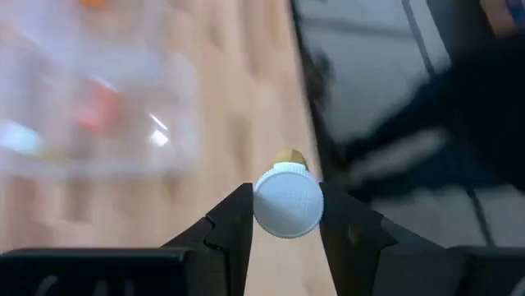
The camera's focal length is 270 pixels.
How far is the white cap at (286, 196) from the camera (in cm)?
9.5
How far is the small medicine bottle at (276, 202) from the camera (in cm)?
9.5
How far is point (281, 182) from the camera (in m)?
0.092
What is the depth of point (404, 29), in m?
1.886
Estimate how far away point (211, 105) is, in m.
0.413
